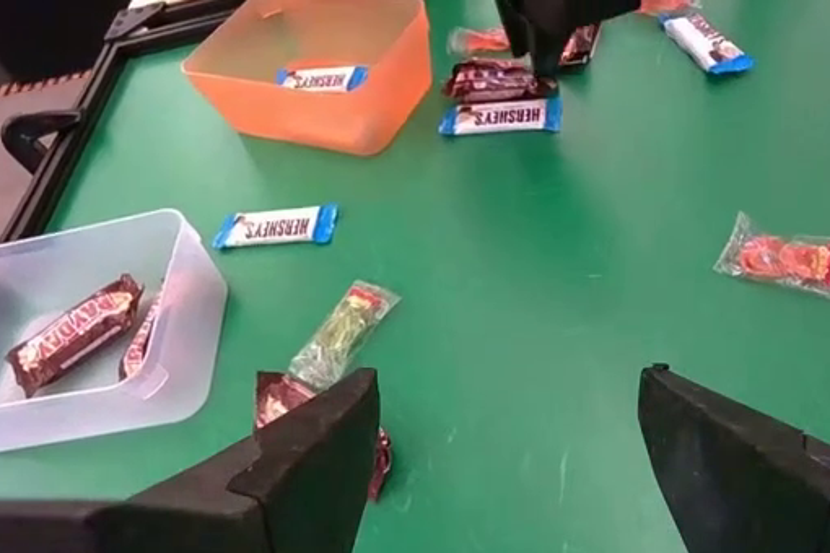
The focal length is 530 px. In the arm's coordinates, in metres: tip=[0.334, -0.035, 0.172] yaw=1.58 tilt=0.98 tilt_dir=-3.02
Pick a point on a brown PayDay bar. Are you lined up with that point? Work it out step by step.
Brown PayDay bar: pixel (95, 322)
Spot straight below the gripper: (549, 549)
Gap right in the picture ≈ -0.287 m
Gap up in the picture ≈ 0.142 m
Picture right, in the arm's axes = (cos(yaw), sin(yaw)) = (cos(1.58), sin(1.58)) = (-0.009, 1.000)
Picture up, in the arm's axes = (-sin(yaw), cos(yaw)) = (-1.000, -0.009)
Move = gap right * picture right + gap up * picture up = -0.287 * (-0.009, 1.000) + 0.142 * (-1.000, -0.009) = (-0.139, -0.288) m
Goal = tip + move = (0.334, -0.035) + (-0.139, -0.288) = (0.195, -0.323) m
Distance to move = sqrt((-0.139)^2 + (-0.288)^2) = 0.320 m
Lined up (within 0.02 m)? 0.320 >= 0.02, so no
